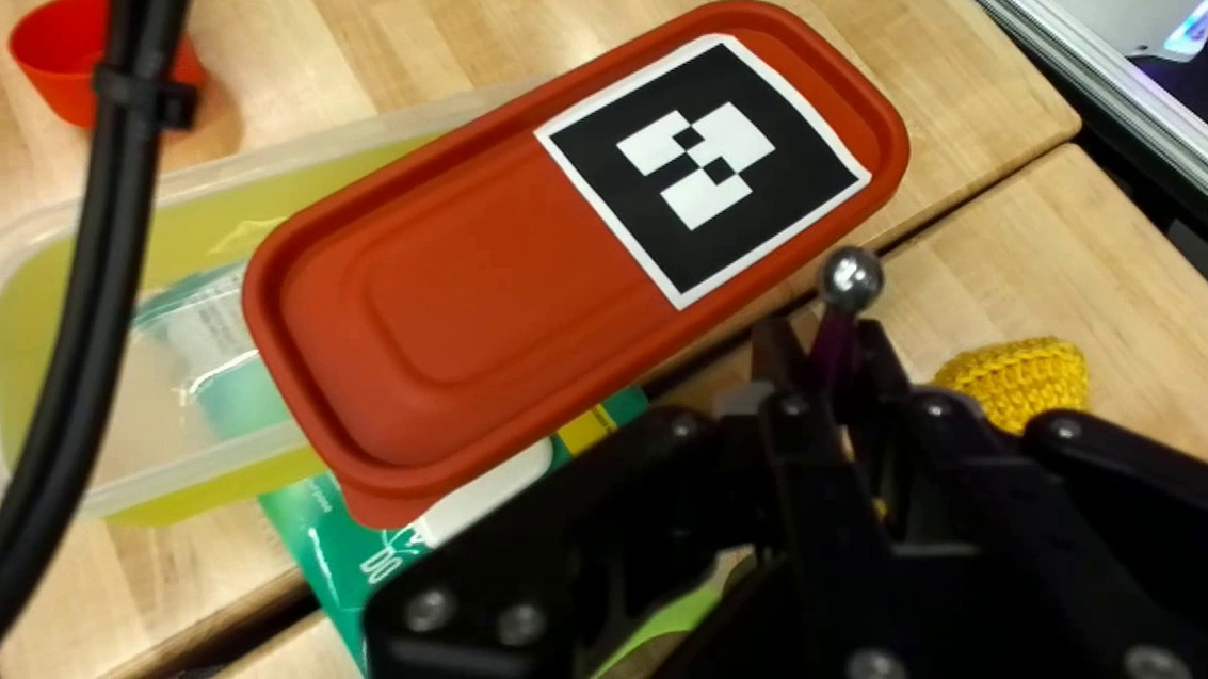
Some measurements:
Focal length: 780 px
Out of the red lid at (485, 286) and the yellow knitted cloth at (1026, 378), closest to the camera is the red lid.
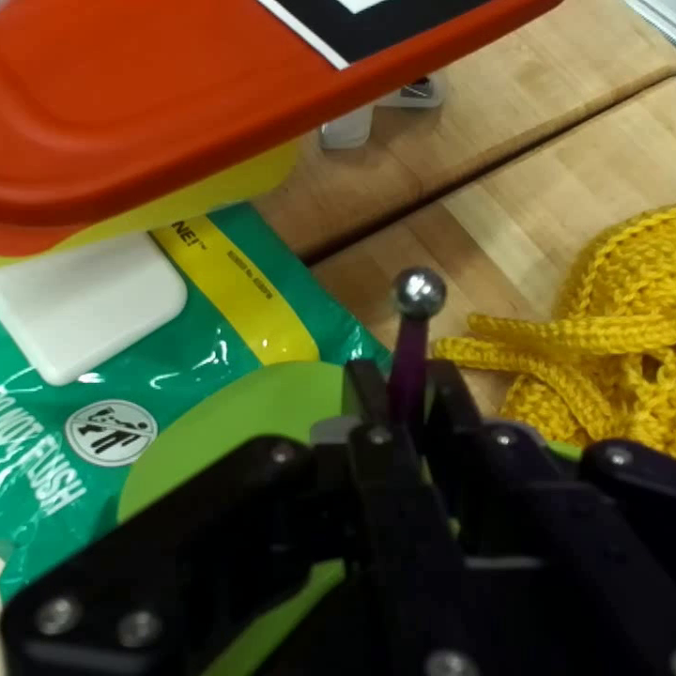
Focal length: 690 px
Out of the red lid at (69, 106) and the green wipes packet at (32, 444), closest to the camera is the red lid.
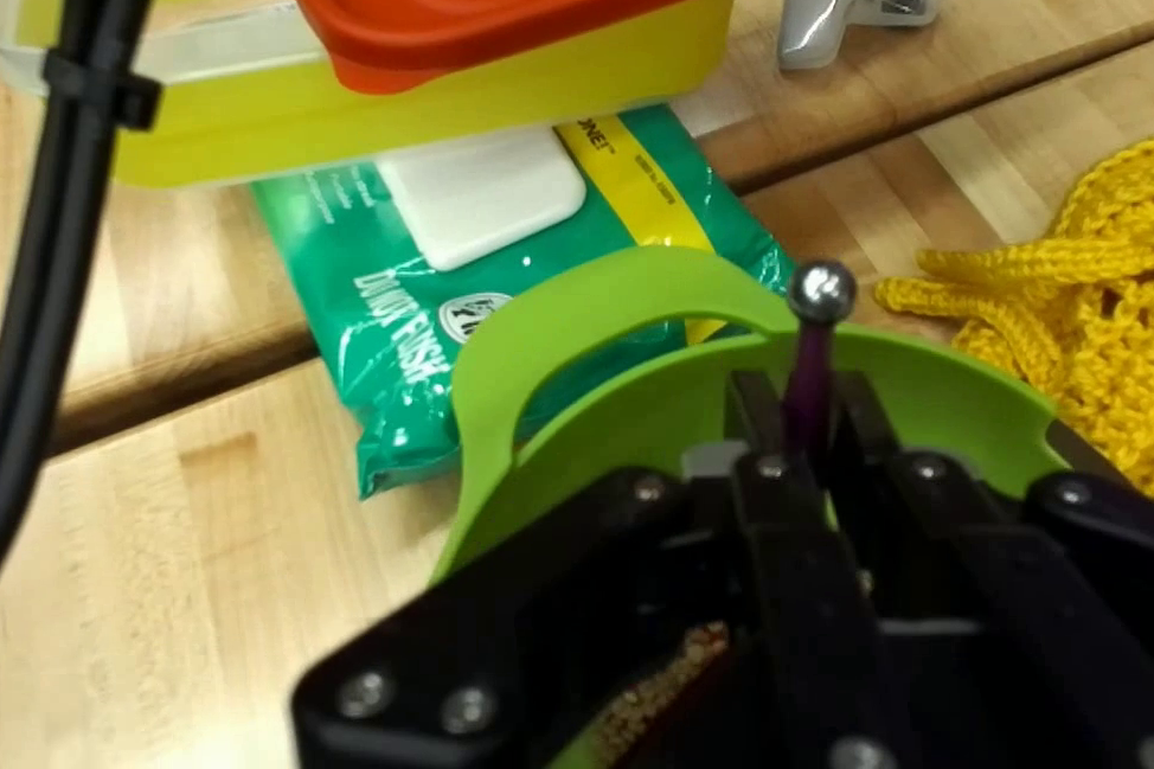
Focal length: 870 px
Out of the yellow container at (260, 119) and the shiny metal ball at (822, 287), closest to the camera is the shiny metal ball.
